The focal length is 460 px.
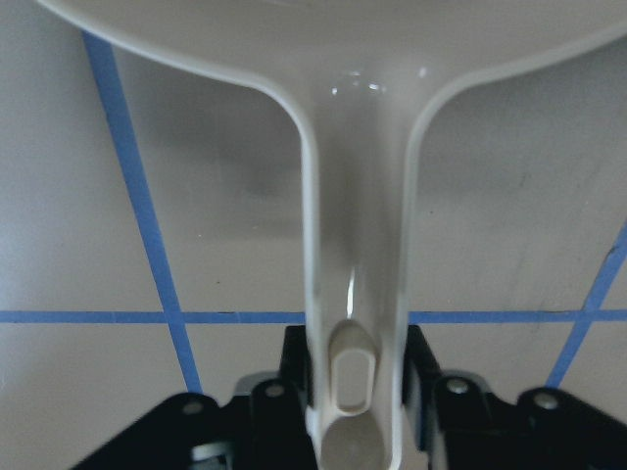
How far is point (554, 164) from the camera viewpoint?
0.665ft

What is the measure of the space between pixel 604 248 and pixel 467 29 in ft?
0.465

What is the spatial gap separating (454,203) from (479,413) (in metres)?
0.132

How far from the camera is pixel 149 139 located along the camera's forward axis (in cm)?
19.4

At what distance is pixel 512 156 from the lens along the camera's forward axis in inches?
7.88

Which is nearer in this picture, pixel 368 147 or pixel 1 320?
pixel 368 147

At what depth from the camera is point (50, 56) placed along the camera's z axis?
0.173 metres

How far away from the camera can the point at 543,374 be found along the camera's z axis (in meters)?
0.296

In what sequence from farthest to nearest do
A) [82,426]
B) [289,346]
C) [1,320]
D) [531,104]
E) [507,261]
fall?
[82,426]
[1,320]
[507,261]
[531,104]
[289,346]

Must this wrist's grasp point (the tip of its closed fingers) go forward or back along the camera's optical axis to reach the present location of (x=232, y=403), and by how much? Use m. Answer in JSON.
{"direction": "back", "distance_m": 0.051}

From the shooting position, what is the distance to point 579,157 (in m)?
0.201

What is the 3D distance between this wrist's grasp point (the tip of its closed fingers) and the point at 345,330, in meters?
0.006

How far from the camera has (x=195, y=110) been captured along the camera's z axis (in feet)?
0.611

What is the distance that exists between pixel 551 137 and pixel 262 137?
0.123 m

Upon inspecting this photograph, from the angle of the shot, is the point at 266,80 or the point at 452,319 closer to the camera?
the point at 266,80

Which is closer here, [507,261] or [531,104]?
[531,104]

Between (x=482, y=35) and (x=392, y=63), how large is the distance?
34 mm

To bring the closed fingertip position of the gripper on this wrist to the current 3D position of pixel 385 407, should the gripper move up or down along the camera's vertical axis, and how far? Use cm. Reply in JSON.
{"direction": "down", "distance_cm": 2.3}

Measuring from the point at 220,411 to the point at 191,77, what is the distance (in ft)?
0.419

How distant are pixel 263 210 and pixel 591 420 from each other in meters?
0.156

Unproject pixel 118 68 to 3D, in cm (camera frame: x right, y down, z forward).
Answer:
(-7.8, -6.4, 17.6)

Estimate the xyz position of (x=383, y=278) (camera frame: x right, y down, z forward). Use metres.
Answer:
(0.023, 0.016, 0.167)

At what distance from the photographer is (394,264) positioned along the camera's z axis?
0.170m

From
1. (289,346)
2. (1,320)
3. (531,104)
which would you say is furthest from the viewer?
(1,320)

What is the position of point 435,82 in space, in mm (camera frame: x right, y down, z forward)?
(39, -52, 157)

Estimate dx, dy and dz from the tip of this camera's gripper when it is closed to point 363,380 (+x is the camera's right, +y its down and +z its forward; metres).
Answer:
(0.004, 0.014, 0.004)

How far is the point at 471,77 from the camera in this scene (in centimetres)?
15.8
